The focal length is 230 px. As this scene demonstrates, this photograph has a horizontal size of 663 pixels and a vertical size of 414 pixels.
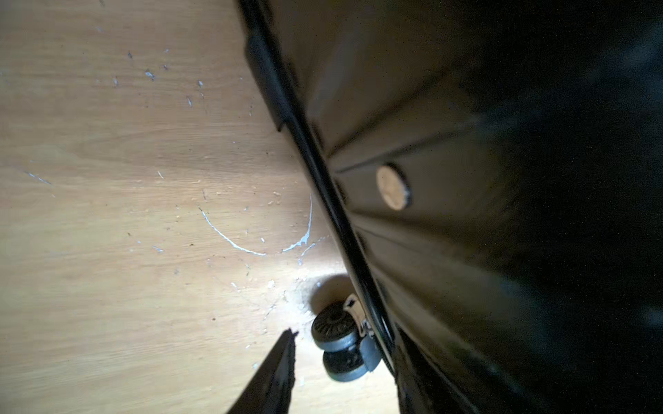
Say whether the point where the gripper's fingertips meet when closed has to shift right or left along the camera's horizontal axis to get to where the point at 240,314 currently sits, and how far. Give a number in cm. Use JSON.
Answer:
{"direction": "left", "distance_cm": 8.8}

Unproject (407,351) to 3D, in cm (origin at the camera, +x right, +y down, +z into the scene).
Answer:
(2.5, 4.8, 8.1)

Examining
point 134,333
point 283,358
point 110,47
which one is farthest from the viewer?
point 134,333

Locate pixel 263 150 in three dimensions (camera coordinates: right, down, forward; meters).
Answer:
(-0.064, -0.048, 0.208)

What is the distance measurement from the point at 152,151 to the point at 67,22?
0.328 ft

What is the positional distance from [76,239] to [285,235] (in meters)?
0.164

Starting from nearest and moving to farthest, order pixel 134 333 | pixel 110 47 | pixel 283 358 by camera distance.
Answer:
pixel 283 358, pixel 110 47, pixel 134 333

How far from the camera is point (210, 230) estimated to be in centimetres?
20.5

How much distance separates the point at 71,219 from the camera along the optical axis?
0.599ft

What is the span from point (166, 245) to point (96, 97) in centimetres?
12.0

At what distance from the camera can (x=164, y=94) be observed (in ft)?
0.618

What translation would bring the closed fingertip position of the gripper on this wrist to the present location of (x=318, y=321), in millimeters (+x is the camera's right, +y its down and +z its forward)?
(-15, 51, 124)

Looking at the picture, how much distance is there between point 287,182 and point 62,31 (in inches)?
7.58

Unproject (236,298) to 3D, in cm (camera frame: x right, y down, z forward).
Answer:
(-9.1, 8.0, 21.4)

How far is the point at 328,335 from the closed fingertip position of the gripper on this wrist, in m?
0.118

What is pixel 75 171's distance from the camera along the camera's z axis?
180 mm

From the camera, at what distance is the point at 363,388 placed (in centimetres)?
25.1

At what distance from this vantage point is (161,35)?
18.4 centimetres

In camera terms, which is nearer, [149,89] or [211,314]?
[149,89]

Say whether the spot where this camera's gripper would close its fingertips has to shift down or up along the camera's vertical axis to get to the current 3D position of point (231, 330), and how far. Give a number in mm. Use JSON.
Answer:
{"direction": "down", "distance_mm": 58}

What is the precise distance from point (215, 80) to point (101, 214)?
137mm

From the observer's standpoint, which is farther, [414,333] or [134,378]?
[134,378]

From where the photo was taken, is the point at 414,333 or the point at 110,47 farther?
the point at 110,47

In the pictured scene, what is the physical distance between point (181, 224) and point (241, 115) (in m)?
0.103

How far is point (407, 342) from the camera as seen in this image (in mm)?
86

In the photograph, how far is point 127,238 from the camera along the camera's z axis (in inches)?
7.55

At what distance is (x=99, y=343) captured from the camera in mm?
195
